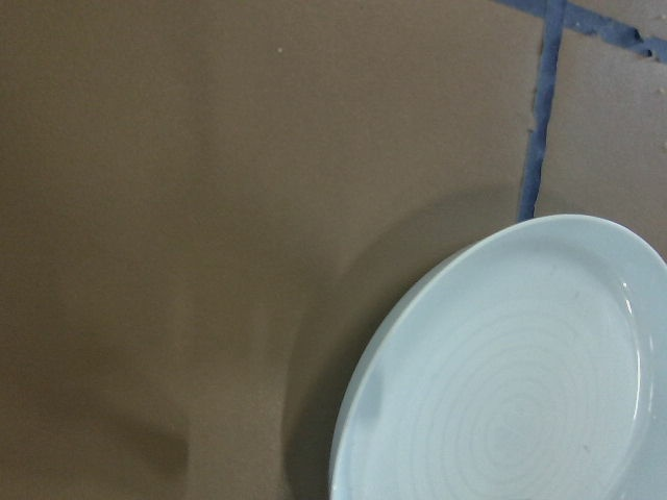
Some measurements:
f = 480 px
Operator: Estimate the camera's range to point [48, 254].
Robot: 131 mm.
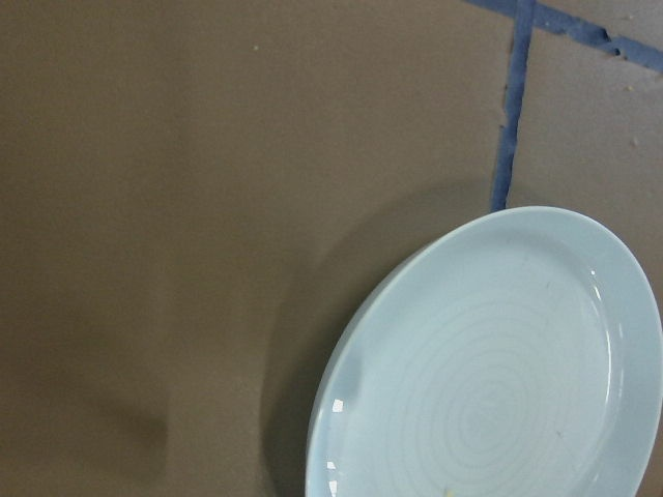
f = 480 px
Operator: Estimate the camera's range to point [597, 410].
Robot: 239 mm.
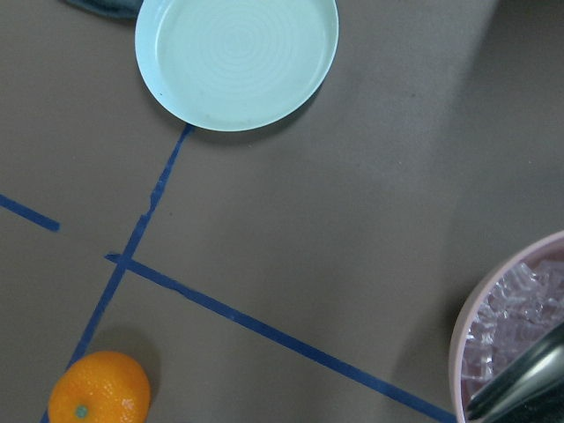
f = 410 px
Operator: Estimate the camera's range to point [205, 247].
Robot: 365 mm.
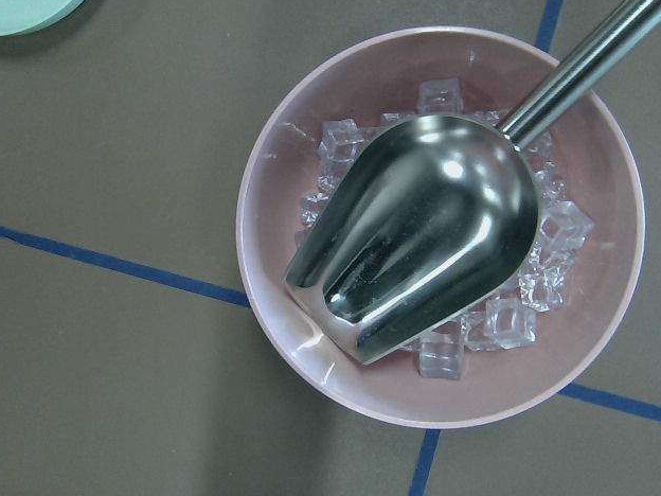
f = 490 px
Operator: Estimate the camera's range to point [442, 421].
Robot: 250 mm.
